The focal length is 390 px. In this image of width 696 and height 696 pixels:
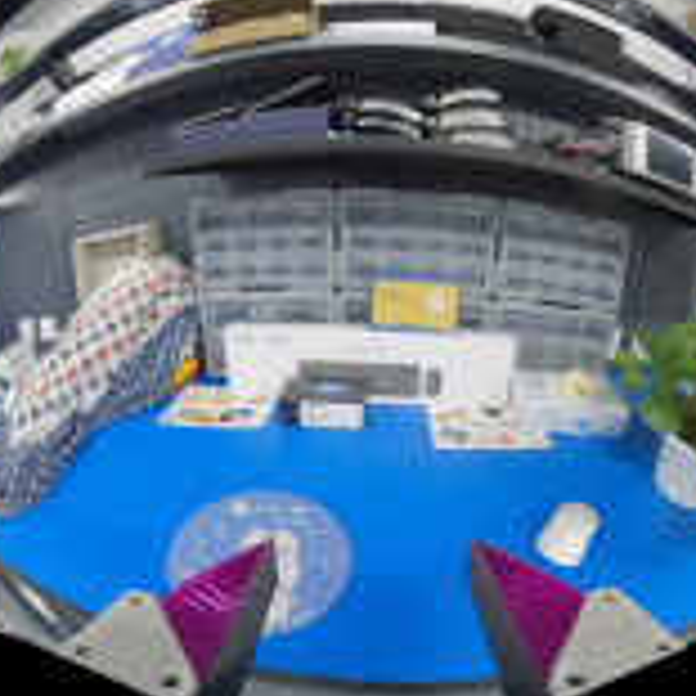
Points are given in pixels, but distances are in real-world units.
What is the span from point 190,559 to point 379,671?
0.242m

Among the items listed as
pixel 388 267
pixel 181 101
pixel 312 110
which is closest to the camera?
pixel 312 110

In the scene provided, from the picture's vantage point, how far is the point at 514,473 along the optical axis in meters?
0.520

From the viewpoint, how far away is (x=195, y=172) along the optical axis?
0.673m

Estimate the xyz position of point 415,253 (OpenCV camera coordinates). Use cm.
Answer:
(11.8, -17.0, 68.3)

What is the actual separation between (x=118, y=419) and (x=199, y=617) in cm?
70.1

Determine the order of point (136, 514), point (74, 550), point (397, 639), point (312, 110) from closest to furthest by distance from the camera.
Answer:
point (397, 639) < point (74, 550) < point (136, 514) < point (312, 110)

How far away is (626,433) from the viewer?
59.9cm

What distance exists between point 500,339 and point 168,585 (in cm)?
62.4

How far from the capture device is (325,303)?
72.9 centimetres

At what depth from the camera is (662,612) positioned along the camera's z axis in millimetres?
247

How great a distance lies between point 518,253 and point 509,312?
0.370 ft

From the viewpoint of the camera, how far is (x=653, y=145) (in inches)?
15.50

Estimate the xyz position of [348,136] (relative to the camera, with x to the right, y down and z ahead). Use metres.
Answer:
(-0.003, -0.296, 0.491)

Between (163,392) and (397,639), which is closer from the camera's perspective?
(397,639)

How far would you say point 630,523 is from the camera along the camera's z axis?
1.285 ft

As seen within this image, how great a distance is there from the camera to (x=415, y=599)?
0.334 meters

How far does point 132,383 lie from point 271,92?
690 mm

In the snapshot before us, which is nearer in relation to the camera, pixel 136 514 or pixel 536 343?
pixel 136 514

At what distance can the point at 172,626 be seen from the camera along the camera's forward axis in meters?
0.078

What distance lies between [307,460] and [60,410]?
471 mm

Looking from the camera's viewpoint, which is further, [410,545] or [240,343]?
[240,343]

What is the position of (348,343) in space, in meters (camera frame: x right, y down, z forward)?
(0.000, -0.008, 0.685)
